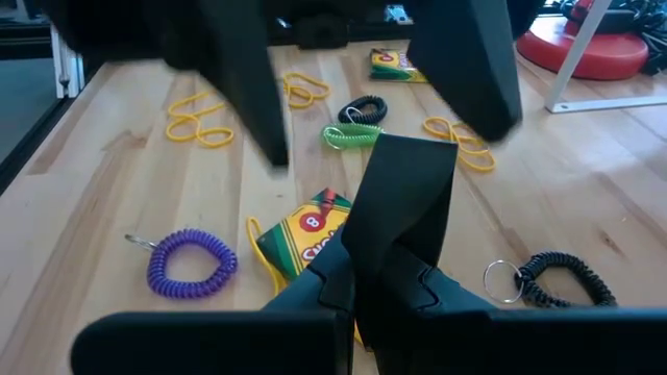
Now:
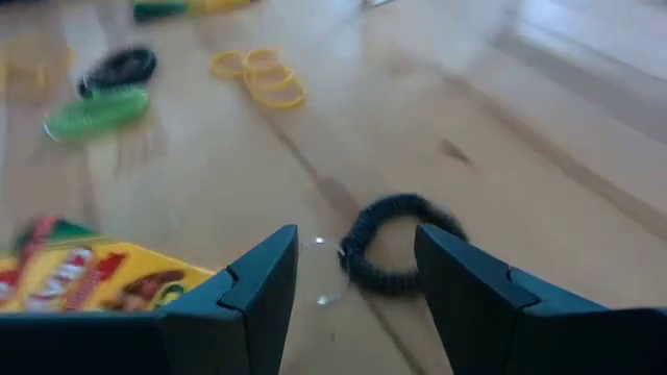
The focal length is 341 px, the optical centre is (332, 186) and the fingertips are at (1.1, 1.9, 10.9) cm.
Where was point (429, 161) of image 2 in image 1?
[588, 240]
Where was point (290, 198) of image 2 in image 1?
[480, 231]
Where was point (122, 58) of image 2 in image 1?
[366, 103]
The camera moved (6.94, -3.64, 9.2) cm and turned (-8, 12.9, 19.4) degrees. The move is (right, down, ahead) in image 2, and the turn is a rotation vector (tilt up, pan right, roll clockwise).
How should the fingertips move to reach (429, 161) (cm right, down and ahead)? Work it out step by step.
Match in image 1: (588, 240)
Lens distortion: too large to triangulate
Depth by eye ≈ 17.7 cm
Right of the camera = (x - centre x) * depth / focal length = (429 - 332) * 17.7 / 341 = 5.0 cm
Down from the camera = (y - centre y) * depth / focal length = (161 - 186) * 17.7 / 341 = -1.3 cm
From the fingertips = (right, down, depth) - fingertips = (5.0, -1.3, 17.7) - (1.1, 1.9, 10.9) = (3.9, -3.2, 6.8) cm
Would closing now pinch that exact spot? no
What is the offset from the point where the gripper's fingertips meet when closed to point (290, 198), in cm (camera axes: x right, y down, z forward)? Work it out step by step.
Match in image 1: (480, 231)
Lens distortion: small
Corrected for the turn = (480, 231) rotated by (8, -12.9, -19.4) degrees = (395, 147)
Parallax in x = 395 - 290 = 105 px
Pixels from centre = 395 - 332 = 63 px
Depth = (focal length * move right - pixels from centre * move ahead) / parallax = (341 * 6.94 - 63 * 9.2) / 105 = (2366.54 - 579.6) / 105 = 1786.94 / 105 = 17.0 cm
Right of the camera = (x - centre x) * depth / focal length = (290 - 332) * 17.0 / 341 = -2.1 cm
Down from the camera = (y - centre y) * depth / focal length = (198 - 186) * 17.0 / 341 = 0.6 cm
From the fingertips = (right, down, depth) - fingertips = (-2.1, 0.6, 17.0) - (1.1, 1.9, 10.9) = (-3.2, -1.3, 6.1) cm
Would closing now pinch that exact spot? no
